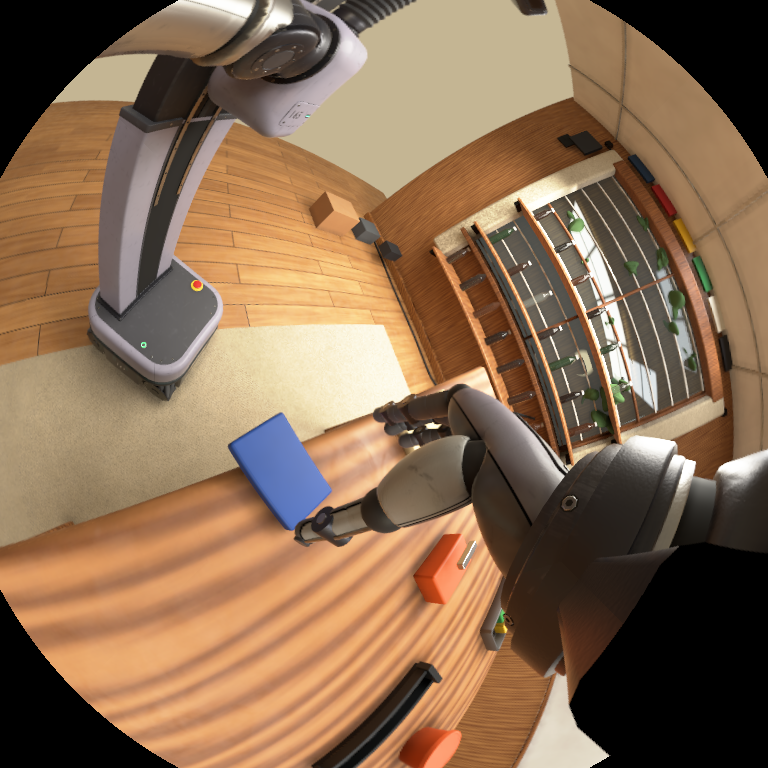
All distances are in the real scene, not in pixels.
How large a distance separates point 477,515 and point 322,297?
165.6 cm

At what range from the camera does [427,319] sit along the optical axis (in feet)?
7.590

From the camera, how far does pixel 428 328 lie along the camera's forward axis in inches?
91.52

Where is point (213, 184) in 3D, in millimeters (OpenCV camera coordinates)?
(-1096, -1282, 1083)

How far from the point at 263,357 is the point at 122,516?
109.6 cm

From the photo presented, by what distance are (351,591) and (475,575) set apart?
12.34 inches

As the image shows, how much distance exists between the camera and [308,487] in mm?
215

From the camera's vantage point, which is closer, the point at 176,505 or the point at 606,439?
the point at 176,505

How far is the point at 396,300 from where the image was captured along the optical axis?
229.4 cm

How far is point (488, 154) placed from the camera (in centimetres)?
160.0

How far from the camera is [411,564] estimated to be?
0.943ft

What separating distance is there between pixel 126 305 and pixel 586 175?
275.1 centimetres

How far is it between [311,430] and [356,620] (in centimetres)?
103.8

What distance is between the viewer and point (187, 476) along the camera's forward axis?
0.700 m

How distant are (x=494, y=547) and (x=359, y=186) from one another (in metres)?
3.783

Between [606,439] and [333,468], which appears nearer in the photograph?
[333,468]

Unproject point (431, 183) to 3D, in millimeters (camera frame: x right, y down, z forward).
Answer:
(457, -1929, 1984)

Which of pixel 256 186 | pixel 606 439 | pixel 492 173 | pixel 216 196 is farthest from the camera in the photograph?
pixel 492 173

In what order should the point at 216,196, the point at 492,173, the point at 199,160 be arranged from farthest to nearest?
the point at 492,173 > the point at 216,196 > the point at 199,160

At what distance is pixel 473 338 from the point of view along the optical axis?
2101mm

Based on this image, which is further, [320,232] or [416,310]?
[416,310]

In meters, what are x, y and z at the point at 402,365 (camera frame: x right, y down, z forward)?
(0.141, -0.141, 1.994)

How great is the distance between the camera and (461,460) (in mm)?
75
